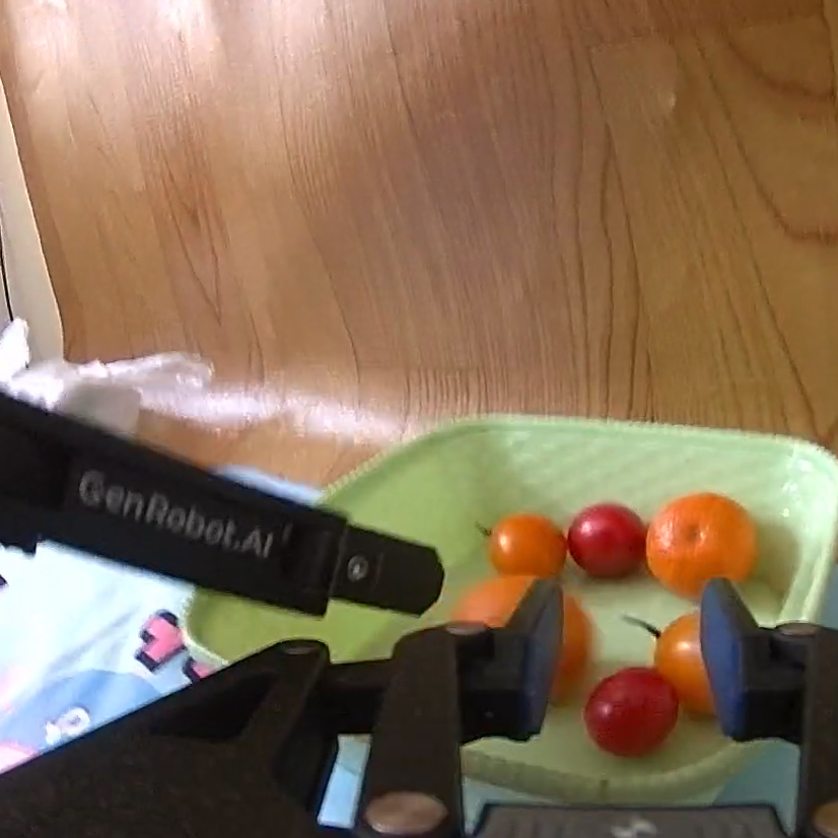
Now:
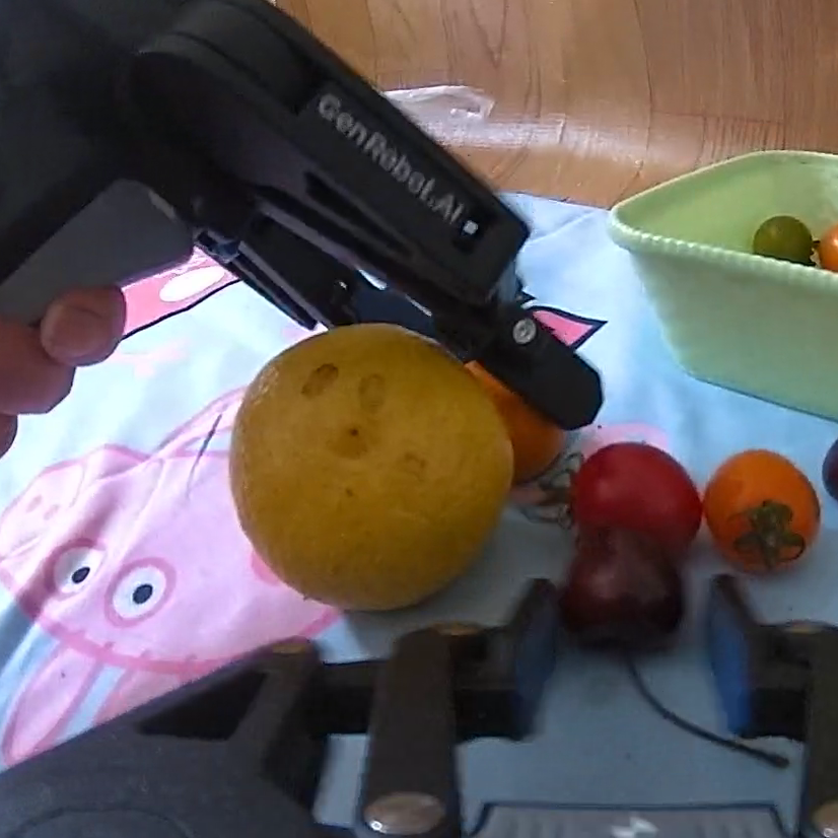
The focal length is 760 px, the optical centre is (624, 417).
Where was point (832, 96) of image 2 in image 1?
[523, 332]
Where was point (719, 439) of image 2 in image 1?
out of view
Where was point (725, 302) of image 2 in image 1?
hidden
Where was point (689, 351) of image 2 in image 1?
hidden
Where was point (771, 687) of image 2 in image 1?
on the gripper
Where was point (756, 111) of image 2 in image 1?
[452, 355]
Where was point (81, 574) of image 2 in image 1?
out of view
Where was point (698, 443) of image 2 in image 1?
out of view
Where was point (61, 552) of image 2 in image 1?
out of view
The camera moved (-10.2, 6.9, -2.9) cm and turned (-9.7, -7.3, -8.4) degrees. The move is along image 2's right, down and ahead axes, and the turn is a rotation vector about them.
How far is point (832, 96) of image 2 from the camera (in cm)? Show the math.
Same point in image 1: (523, 332)
Lens distortion: too large to triangulate
Estimated depth ≈ 36.4 cm
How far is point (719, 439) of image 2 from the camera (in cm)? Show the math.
Same point in image 1: out of view, so can't triangulate
Estimated depth ≈ 22.6 cm
